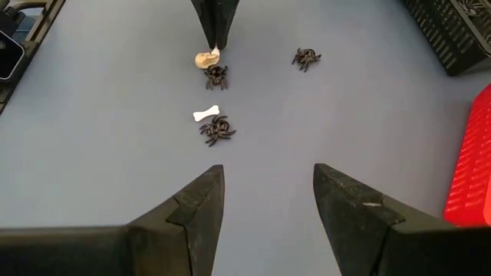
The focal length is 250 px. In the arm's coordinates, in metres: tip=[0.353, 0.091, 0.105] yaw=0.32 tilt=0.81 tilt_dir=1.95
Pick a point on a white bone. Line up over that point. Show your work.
White bone: at (213, 111)
Spot straight below the gripper: (265, 215)
Error right in the picture ≈ -0.047 m
Error up in the picture ≈ 0.096 m
Picture right, in the arm's axes = (cos(yaw), sin(yaw)) = (cos(0.32), sin(0.32)) = (0.949, 0.315)
Picture up, in the arm's axes = (-sin(yaw), cos(yaw)) = (-0.315, 0.949)
Move = error right × picture right + error up × picture up = -0.047 × (0.949, 0.315) + 0.096 × (-0.315, 0.949) = (-0.075, 0.076) m
Goal = tip + move = (0.353, 0.091) + (-0.075, 0.076) = (0.278, 0.167) m
Length of the move = √((-0.075)² + 0.076²) = 0.107 m
Lined up already (within 0.02 m)? 0.107 ≥ 0.02, so no
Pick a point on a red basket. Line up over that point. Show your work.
Red basket: at (468, 208)
Spot straight below the gripper: (265, 215)
Error right in the picture ≈ 0.138 m
Error up in the picture ≈ -0.001 m
Picture right, in the arm's axes = (cos(yaw), sin(yaw)) = (cos(0.32), sin(0.32)) = (0.949, 0.315)
Picture up, in the arm's axes = (-sin(yaw), cos(yaw)) = (-0.315, 0.949)
Move = error right × picture right + error up × picture up = 0.138 × (0.949, 0.315) + (-0.001) × (-0.315, 0.949) = (0.131, 0.043) m
Goal = tip + move = (0.353, 0.091) + (0.131, 0.043) = (0.484, 0.134) m
Length of the move = √(0.131² + 0.043²) = 0.138 m
Lined up already (within 0.02 m)? 0.138 ≥ 0.02, so no
